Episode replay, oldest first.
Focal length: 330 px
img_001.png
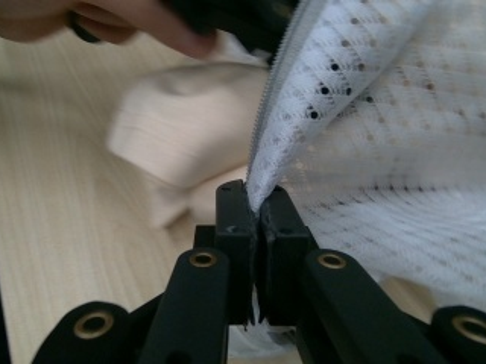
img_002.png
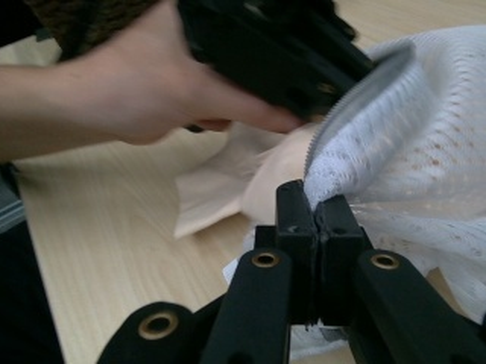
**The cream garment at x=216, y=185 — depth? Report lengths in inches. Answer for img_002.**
10

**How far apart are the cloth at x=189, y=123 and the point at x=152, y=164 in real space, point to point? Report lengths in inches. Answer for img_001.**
1

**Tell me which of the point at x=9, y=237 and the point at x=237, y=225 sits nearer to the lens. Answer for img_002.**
point at x=237, y=225

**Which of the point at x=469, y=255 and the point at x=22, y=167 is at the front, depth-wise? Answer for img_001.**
point at x=469, y=255

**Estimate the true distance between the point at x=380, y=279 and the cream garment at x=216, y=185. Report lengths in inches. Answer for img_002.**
7

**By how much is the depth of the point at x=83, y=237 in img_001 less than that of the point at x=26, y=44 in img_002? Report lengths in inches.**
13

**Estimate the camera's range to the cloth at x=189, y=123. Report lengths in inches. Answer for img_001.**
6

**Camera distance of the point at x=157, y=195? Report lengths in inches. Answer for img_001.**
7

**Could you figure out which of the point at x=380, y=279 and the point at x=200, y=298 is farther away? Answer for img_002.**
point at x=200, y=298

